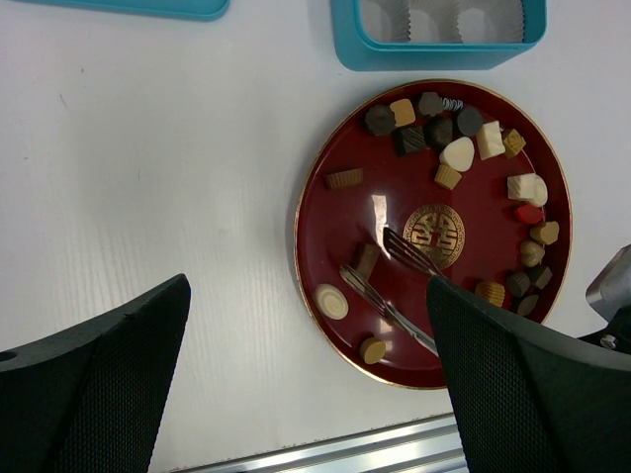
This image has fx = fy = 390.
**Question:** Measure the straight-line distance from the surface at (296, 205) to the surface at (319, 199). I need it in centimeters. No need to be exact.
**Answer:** Roughly 2cm.

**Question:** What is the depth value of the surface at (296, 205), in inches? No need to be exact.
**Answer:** Somewhere near 14in.

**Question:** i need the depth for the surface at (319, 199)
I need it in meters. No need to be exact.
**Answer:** I'd estimate 0.36m.

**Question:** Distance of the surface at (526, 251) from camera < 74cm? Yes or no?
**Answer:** Yes

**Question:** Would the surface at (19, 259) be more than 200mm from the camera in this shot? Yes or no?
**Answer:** Yes

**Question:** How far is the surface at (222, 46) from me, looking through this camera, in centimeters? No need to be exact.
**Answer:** The camera is 34cm from the surface at (222, 46).

